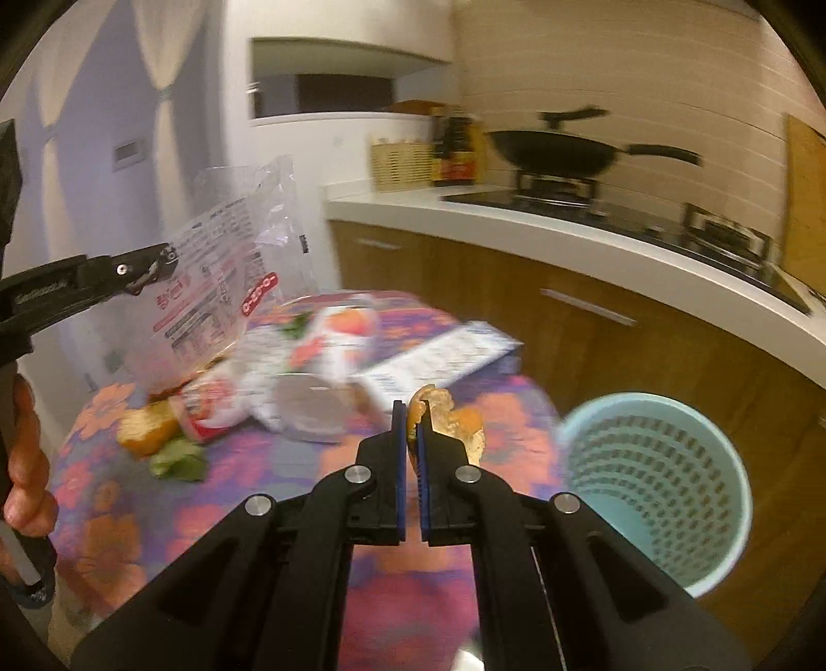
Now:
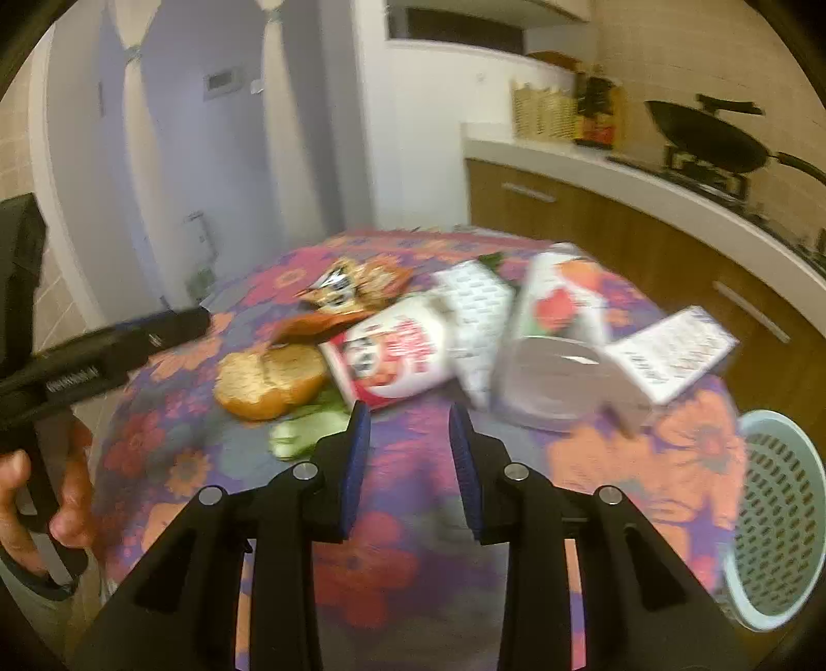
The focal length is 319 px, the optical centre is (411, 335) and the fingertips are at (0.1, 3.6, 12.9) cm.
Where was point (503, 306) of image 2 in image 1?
[286, 355]
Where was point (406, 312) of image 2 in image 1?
[220, 369]
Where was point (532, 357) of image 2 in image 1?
[284, 390]
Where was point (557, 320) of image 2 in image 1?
[303, 360]
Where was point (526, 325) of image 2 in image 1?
[284, 366]
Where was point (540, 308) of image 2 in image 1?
[298, 353]
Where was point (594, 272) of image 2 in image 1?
[366, 316]
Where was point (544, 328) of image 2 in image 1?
[291, 367]
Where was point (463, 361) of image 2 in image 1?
[250, 398]
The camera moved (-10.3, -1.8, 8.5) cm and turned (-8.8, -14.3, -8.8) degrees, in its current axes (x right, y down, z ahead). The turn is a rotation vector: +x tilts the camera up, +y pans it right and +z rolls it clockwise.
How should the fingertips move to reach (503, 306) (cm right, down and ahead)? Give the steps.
In image 1: (286, 355)
Lens distortion: too large to triangulate
Depth by eye ≈ 20.9 cm
Right of the camera ≈ 6.2 cm
Down from the camera ≈ -2.0 cm
Offset = (right, down, depth) - fingertips = (6.2, -2.0, 20.9) - (0.1, 3.6, 12.9) = (6.1, -5.6, 8.0) cm
Between the fingers? no
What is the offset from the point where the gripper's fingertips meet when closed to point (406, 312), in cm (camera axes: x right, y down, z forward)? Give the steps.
In image 1: (220, 369)
Lens distortion: too large to triangulate
Depth by eye ≈ 20.2 cm
Right of the camera = (x - centre x) * depth / focal length = (406 - 411) * 20.2 / 319 = -0.3 cm
Down from the camera = (y - centre y) * depth / focal length = (312 - 335) * 20.2 / 319 = -1.5 cm
Offset = (right, down, depth) - fingertips = (-0.3, -1.5, 20.2) - (0.1, 3.6, 12.9) = (-0.4, -5.1, 7.3) cm
Between the fingers? no
